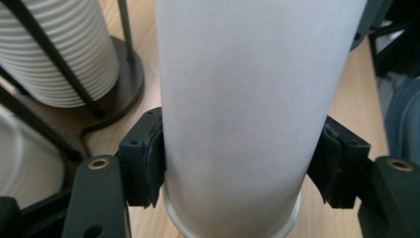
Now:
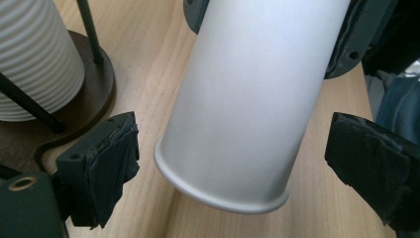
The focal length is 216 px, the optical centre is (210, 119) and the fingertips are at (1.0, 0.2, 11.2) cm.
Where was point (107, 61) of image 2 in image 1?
[137, 60]
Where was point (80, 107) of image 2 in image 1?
[115, 97]
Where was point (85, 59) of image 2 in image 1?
[120, 57]
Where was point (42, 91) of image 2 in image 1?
[89, 81]
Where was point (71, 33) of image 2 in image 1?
[112, 37]
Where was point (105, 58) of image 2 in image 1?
[136, 57]
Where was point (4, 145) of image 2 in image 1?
[56, 126]
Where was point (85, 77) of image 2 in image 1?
[120, 73]
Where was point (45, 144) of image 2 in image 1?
[87, 126]
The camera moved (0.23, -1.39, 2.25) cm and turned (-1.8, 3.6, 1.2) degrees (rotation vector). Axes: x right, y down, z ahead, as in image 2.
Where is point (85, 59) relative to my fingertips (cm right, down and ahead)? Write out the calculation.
In image 1: (120, 57)
Lens distortion: small
With the camera's turn undone = (120, 57) rotated by (1.8, -3.6, -1.2) degrees = (101, 50)
Parallax in x = 101 − 85 = 16 px
Pixels from centre = 101 − 210 = -109 px
Depth = (focal length × move right − pixels from centre × move ahead) / parallax = (216 × 0.23 − (-109) × 2.25) / 16 = (49.68 − (-245.25)) / 16 = 294.93 / 16 = 18.4 cm
Right of the camera = (x − centre x) × depth / focal length = (85 − 210) × 18.4 / 216 = -10.6 cm
Down from the camera = (y − centre y) × depth / focal length = (59 − 119) × 18.4 / 216 = -5.1 cm
Offset = (right, down, depth) − fingertips = (-10.6, -5.1, 18.4) − (1.0, 0.2, 11.2) = (-11.6, -5.3, 7.2) cm
Is that point where the fingertips would close? no
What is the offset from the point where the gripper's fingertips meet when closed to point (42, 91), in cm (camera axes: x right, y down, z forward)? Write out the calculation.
In image 1: (89, 81)
Lens distortion: small
With the camera's turn undone = (89, 81) rotated by (1.8, -3.6, -1.2) degrees = (69, 75)
Parallax in x = 69 − 42 = 27 px
Pixels from centre = 69 − 210 = -141 px
Depth = (focal length × move right − pixels from centre × move ahead) / parallax = (216 × 0.23 − (-141) × 2.25) / 27 = (49.68 − (-317.25)) / 27 = 366.93 / 27 = 13.6 cm
Right of the camera = (x − centre x) × depth / focal length = (42 − 210) × 13.6 / 216 = -10.6 cm
Down from the camera = (y − centre y) × depth / focal length = (91 − 119) × 13.6 / 216 = -1.8 cm
Offset = (right, down, depth) − fingertips = (-10.6, -1.8, 13.6) − (1.0, 0.2, 11.2) = (-11.6, -2.0, 2.4) cm
Is that point where the fingertips would close? no
